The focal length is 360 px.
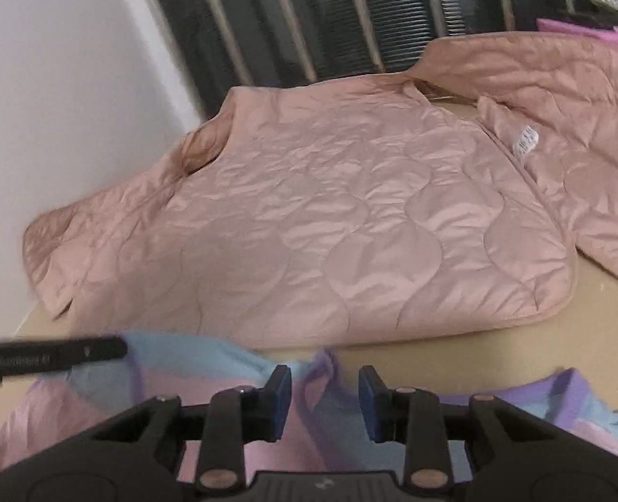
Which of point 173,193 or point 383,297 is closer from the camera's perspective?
point 383,297

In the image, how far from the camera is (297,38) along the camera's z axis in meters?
0.60

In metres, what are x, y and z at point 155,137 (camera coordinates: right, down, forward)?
(-0.370, -0.283, 0.785)

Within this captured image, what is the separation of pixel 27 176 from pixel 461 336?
0.67 meters

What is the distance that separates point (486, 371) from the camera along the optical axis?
6.72 inches

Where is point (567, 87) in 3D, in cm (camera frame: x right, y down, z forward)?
(31.4, -21.6, 32.8)

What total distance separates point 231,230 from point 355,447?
26.8cm

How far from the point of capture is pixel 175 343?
0.24m

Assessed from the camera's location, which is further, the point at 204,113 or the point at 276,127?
the point at 204,113

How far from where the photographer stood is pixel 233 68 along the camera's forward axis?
687 mm

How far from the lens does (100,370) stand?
0.28 m

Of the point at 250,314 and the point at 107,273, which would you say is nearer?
the point at 250,314

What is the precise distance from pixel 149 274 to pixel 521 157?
1.305ft

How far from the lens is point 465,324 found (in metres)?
0.19

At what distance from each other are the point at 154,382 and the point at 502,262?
10.36 inches

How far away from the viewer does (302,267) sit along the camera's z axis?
0.936 feet

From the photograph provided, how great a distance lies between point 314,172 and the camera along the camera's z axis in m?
0.42
